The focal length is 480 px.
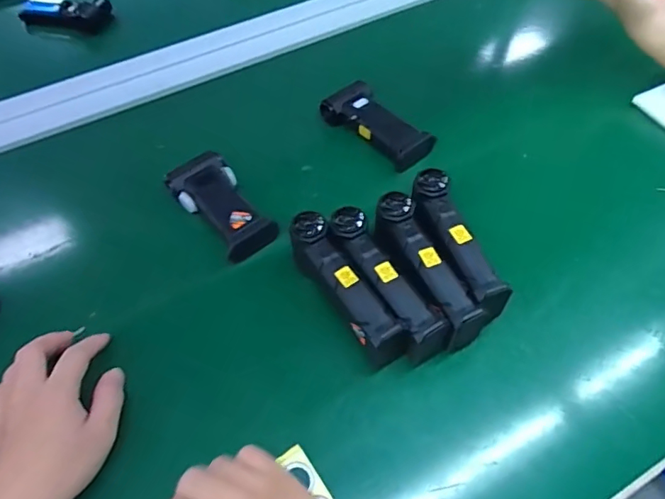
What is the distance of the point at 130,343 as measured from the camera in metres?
0.490

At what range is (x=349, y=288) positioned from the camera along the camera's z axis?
1.422 feet

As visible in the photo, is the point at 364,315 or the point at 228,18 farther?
the point at 228,18

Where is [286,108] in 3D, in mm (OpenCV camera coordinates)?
(-91, -277, 942)

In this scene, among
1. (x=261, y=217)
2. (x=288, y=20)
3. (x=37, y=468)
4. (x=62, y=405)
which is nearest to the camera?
(x=37, y=468)

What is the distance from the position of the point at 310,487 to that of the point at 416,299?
0.590 ft

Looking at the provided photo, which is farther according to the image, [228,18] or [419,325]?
[228,18]

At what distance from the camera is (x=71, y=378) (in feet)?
1.350

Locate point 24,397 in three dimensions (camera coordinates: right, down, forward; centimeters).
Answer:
(-25.1, 12.0, 39.1)

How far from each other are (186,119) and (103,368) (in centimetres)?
49.3

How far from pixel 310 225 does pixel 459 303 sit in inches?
6.11

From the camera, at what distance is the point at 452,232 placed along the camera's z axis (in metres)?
0.456

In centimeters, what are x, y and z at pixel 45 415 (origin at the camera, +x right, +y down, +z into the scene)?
(-22.8, 13.1, 38.1)

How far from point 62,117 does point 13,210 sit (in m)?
0.307

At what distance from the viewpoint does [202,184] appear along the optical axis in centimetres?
56.8

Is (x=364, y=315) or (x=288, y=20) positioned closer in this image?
(x=364, y=315)

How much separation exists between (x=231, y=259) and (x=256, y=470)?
24.1 cm

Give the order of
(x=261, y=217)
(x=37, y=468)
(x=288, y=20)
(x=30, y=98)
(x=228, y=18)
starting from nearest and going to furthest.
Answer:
1. (x=37, y=468)
2. (x=261, y=217)
3. (x=30, y=98)
4. (x=288, y=20)
5. (x=228, y=18)

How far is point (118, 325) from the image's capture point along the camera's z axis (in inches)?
19.70

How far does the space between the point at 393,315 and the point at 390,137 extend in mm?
281

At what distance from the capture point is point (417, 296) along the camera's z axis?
1.397 feet

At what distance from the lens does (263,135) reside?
3.078ft

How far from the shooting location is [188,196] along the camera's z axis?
56.8cm
